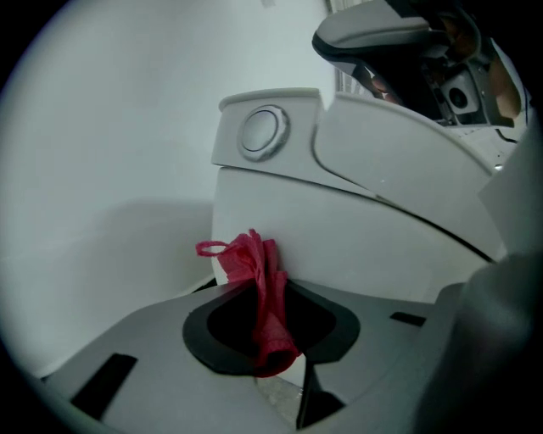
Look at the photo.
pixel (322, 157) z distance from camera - 8 cm
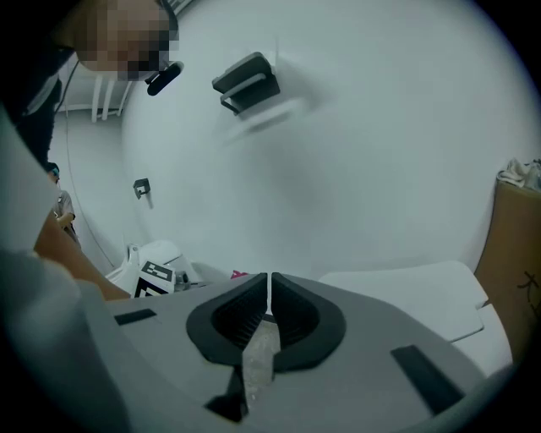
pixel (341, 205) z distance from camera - 32 cm
